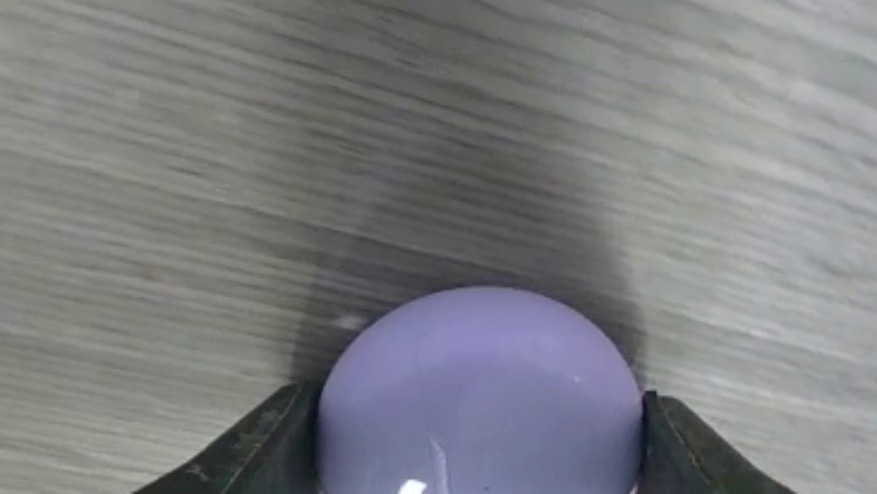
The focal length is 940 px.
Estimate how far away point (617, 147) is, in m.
0.13
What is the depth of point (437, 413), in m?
0.13
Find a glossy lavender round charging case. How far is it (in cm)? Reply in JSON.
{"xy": [480, 430], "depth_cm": 12.7}
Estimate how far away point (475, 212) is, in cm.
13.6
